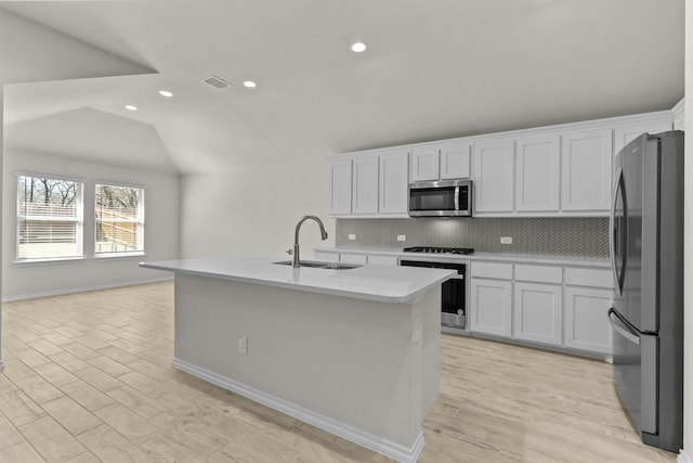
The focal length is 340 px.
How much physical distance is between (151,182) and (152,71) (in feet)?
12.7

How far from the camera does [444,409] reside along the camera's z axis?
228 cm

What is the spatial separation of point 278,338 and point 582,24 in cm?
317

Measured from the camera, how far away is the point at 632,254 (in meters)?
2.08

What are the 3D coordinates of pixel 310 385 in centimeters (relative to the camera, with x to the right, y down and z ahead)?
(-23, 96, 213)

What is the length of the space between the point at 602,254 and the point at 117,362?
4.79 meters

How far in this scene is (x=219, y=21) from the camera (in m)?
2.88

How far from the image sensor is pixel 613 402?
2.38m

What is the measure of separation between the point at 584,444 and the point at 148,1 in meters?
4.24

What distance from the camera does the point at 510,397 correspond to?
2.45 m

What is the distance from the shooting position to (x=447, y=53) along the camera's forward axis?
10.0 feet

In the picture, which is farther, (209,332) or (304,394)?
(209,332)

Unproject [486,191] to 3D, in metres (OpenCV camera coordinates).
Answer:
(1.56, -0.45, 3.80)

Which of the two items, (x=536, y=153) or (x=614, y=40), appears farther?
(x=536, y=153)

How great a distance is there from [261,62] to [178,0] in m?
0.94

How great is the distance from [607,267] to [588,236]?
670 mm

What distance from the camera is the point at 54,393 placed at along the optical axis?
2.45 m

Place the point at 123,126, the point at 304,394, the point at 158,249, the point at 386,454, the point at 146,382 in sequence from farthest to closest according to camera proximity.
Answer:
the point at 158,249, the point at 123,126, the point at 146,382, the point at 304,394, the point at 386,454

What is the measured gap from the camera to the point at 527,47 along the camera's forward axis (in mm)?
2824

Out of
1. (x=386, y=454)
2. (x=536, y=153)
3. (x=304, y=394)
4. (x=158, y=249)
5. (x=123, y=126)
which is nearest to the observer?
(x=386, y=454)

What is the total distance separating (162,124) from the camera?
573cm

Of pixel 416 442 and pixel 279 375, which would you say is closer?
pixel 416 442

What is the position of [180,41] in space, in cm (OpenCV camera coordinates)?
(-156, -178, 321)
